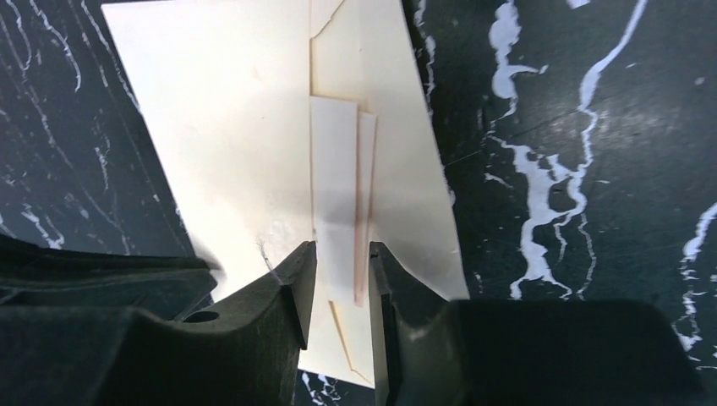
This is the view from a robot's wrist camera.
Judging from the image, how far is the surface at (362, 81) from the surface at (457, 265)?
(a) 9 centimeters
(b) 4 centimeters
a
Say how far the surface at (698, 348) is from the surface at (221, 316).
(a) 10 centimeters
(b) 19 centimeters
b
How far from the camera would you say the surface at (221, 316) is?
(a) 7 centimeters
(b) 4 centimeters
a
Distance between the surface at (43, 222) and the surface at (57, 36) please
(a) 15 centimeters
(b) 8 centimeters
a
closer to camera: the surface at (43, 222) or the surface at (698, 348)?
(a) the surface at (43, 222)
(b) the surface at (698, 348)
b
